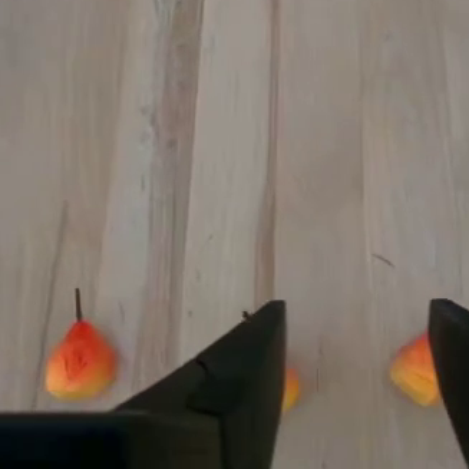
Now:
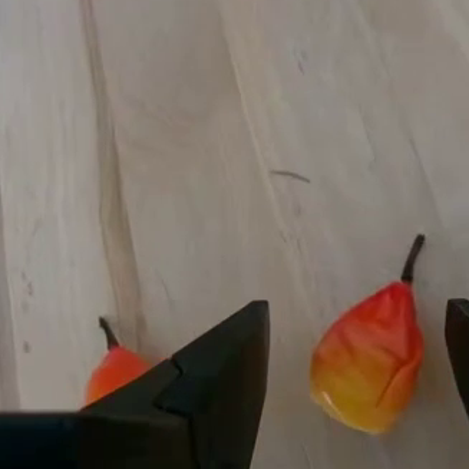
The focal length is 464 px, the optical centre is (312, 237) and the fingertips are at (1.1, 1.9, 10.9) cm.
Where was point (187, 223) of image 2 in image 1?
[312, 267]
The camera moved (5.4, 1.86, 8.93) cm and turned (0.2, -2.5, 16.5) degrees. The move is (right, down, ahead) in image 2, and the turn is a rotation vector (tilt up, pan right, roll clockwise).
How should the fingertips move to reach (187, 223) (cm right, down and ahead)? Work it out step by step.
Match in image 1: (312, 267)
Lens distortion: small
With the camera's turn undone = (312, 267) rotated by (-0.2, 2.5, -16.5) degrees = (341, 265)
Disparity in x = 341 − 187 = 154 px
Pixels from centre = 341 − 312 = 29 px
Depth = (focal length × move right − pixels from centre × move ahead) ÷ disparity = (464 × 5.4 − 29 × 8.93) ÷ 154 = (2505.6 − 258.97) ÷ 154 = 2246.63 ÷ 154 = 14.6 cm
Right of the camera = (x − centre x) × depth ÷ focal length = (187 − 312) × 14.6 ÷ 464 = -3.9 cm
Down from the camera = (y − centre y) × depth ÷ focal length = (223 − 237) × 14.6 ÷ 464 = -0.4 cm
From the fingertips = (right, down, depth) − fingertips = (-3.9, -0.4, 14.6) − (1.1, 1.9, 10.9) = (-5.0, -2.3, 3.7) cm
Would the fingertips close on that exact spot? no
